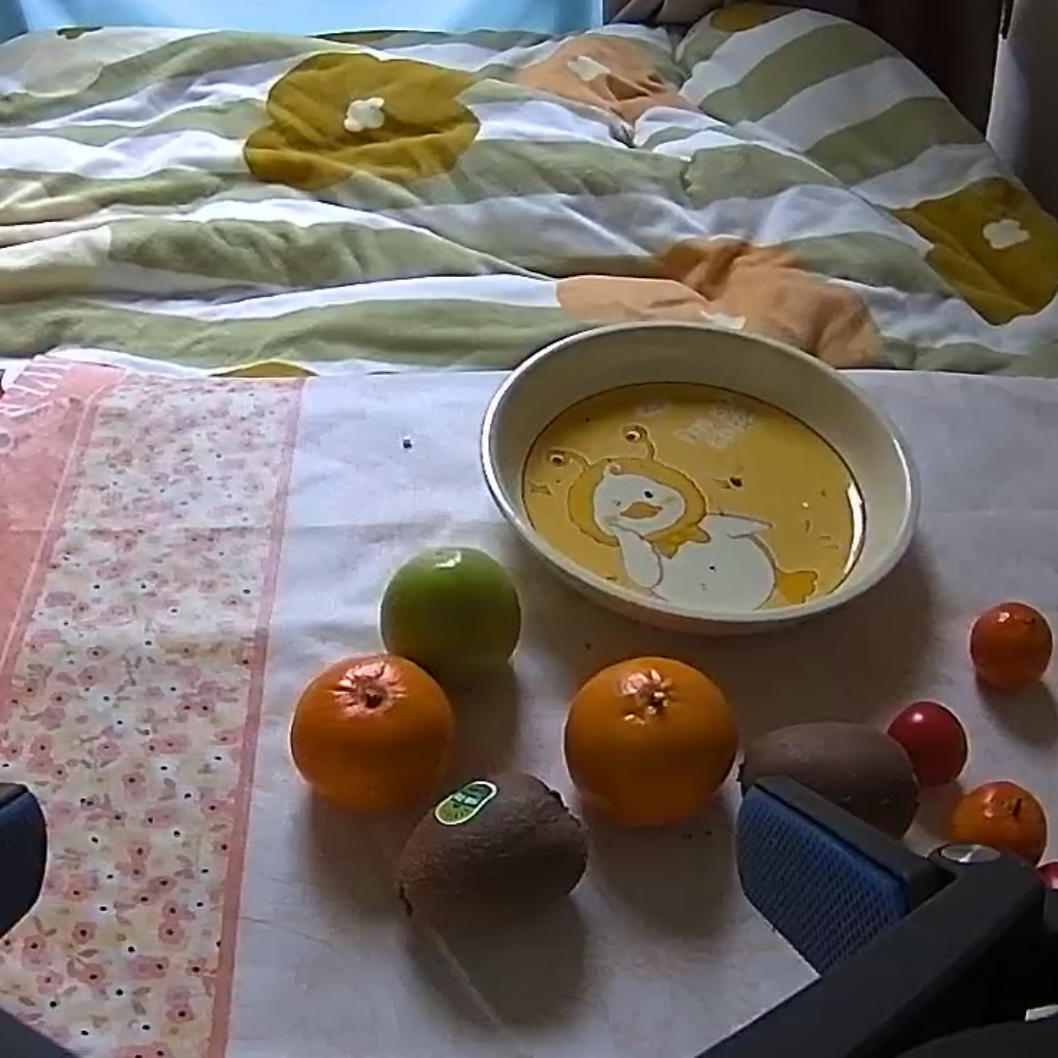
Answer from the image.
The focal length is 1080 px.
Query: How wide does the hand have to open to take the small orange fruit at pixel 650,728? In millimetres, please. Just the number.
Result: 58
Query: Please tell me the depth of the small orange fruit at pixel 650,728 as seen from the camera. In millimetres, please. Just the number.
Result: 347
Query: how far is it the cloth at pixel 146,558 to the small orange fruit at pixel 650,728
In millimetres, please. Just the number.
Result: 241
